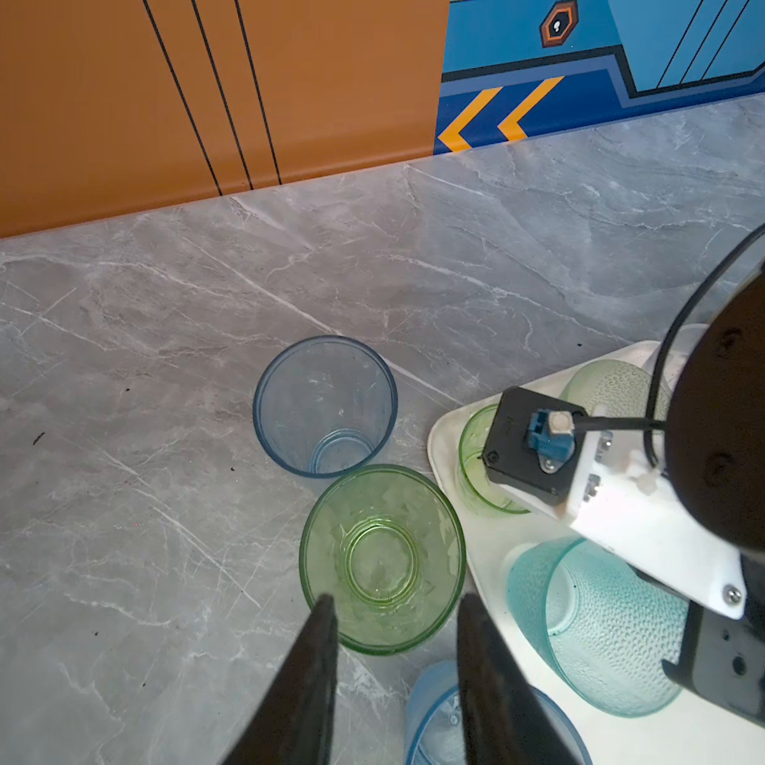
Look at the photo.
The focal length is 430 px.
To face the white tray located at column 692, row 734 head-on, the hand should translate 20.8 cm right and 25.8 cm down.
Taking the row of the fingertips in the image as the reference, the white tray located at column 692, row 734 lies below it.
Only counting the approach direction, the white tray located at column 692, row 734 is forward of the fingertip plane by 9.9 cm.
